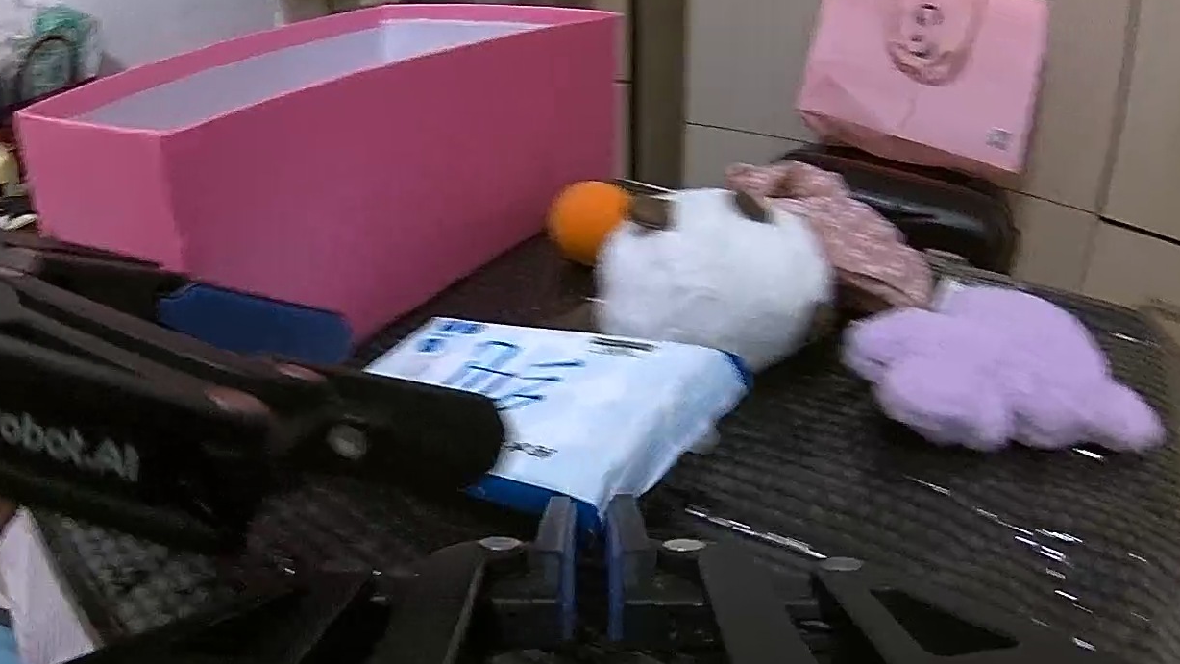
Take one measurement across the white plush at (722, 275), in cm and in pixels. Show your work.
Real span ≈ 8.5 cm
Edges: (603, 246), (832, 303)
Span in the image = √((832 − 603)² + (303 − 246)²) = 236 px
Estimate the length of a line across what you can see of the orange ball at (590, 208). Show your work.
Real span ≈ 4.0 cm
Edges: (560, 251), (609, 183)
Span in the image = √((609 − 560)² + (251 − 183)²) = 84 px
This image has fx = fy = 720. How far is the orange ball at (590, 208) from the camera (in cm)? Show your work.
Distance from the camera = focal length × real span / span in the image = 720 × 4.0 / 84 = 34.3 cm
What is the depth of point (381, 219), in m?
0.28
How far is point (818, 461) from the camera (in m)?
0.22
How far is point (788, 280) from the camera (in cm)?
23.5
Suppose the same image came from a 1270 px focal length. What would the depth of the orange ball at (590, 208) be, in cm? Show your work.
Distance from the camera = focal length × real span / span in the image = 1270 × 4.0 / 84 = 60.5 cm
